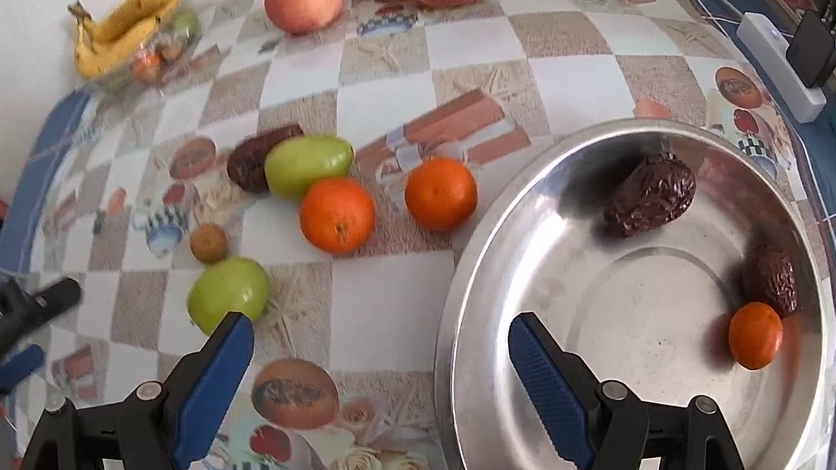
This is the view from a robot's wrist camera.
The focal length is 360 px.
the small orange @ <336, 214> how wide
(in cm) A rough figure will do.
4 cm
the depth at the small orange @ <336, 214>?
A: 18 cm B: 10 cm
A
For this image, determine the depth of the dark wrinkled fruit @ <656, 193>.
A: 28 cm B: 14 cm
B
